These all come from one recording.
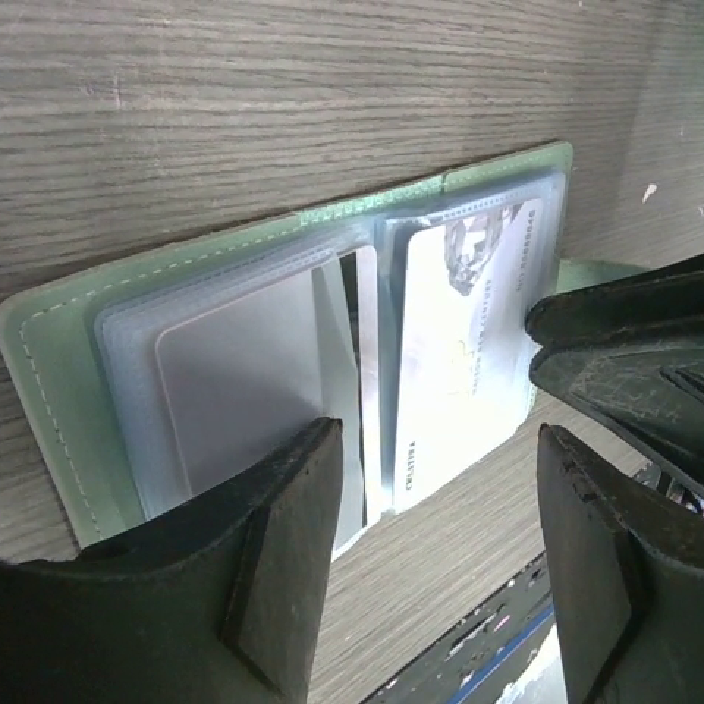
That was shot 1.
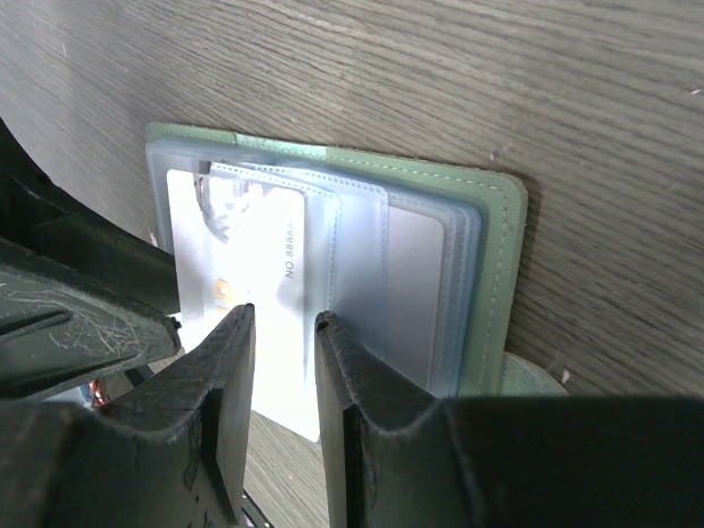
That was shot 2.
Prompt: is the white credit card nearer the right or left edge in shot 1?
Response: right

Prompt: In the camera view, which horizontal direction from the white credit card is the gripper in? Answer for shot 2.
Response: right

